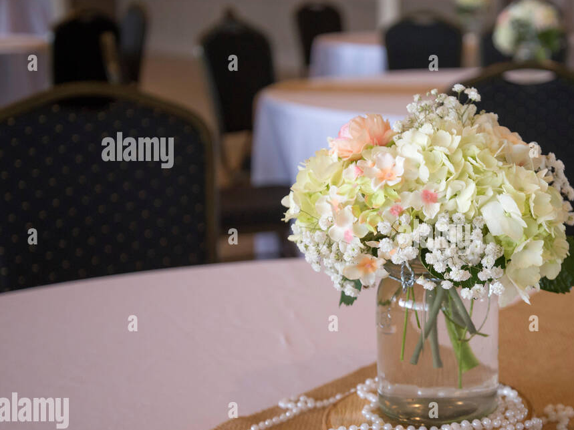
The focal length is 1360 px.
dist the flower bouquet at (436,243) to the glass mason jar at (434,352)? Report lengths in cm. 12.3 centimetres
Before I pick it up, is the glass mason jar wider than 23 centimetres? nope
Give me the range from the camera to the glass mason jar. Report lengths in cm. 117.9 centimetres
